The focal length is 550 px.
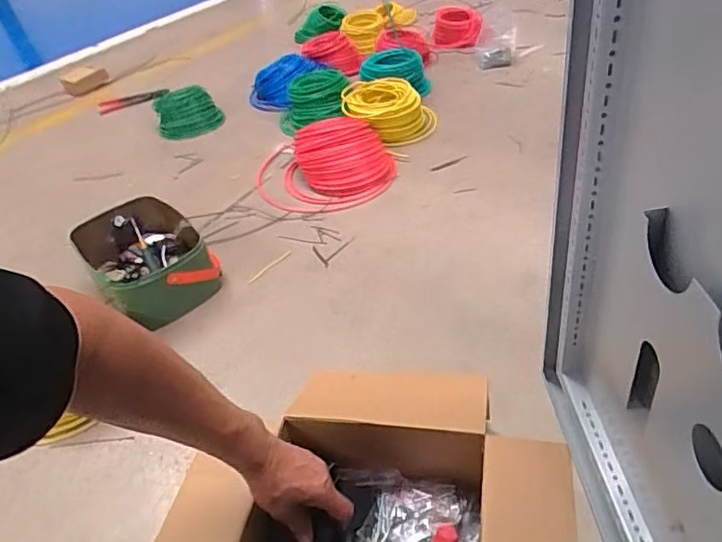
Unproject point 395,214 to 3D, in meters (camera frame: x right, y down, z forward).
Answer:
(0.087, -0.140, 1.348)

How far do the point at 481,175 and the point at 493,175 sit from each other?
31mm

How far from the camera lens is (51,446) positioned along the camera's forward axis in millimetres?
956

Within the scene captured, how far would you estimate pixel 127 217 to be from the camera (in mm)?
1288

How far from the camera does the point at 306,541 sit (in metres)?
0.642

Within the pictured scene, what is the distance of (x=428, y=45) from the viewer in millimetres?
2002

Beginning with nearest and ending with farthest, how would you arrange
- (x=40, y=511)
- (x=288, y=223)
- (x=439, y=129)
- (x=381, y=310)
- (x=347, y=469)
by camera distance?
(x=347, y=469) → (x=40, y=511) → (x=381, y=310) → (x=288, y=223) → (x=439, y=129)

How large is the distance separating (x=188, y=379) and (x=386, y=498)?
37.2cm

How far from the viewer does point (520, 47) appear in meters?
1.863

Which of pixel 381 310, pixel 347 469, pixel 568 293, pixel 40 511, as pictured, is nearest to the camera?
pixel 568 293

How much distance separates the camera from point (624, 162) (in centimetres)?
44.6

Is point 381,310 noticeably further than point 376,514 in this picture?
Yes

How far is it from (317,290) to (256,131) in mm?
829

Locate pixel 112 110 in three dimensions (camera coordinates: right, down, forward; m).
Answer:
(-0.852, -0.554, 1.958)

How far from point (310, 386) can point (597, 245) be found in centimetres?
47.0

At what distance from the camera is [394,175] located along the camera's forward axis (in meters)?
1.453

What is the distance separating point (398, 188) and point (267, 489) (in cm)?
95.6

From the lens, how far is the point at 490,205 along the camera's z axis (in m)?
1.328

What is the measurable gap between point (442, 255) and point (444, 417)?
0.581 metres

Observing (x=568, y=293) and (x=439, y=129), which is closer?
(x=568, y=293)

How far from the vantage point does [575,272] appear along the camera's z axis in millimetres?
544

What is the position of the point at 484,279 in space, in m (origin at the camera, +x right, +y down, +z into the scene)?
(0.264, 0.017, 1.152)
